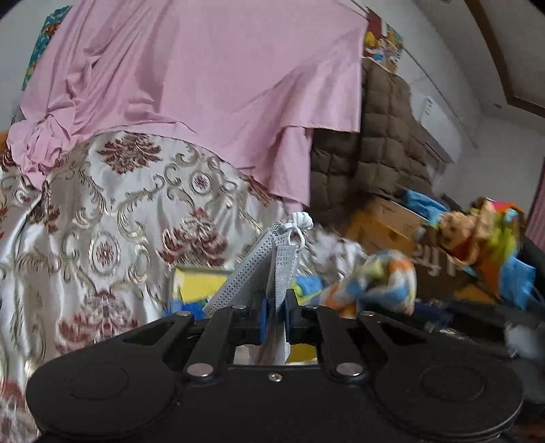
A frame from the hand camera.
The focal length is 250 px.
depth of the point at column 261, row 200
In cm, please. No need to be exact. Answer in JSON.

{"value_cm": 69}

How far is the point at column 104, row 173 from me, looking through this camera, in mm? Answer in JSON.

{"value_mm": 453}

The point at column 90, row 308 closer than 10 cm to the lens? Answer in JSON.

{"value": false}

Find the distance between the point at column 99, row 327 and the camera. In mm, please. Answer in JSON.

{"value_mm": 274}

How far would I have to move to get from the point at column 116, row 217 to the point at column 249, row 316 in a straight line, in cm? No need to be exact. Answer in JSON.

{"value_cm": 44}

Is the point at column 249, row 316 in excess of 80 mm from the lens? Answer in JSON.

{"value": true}

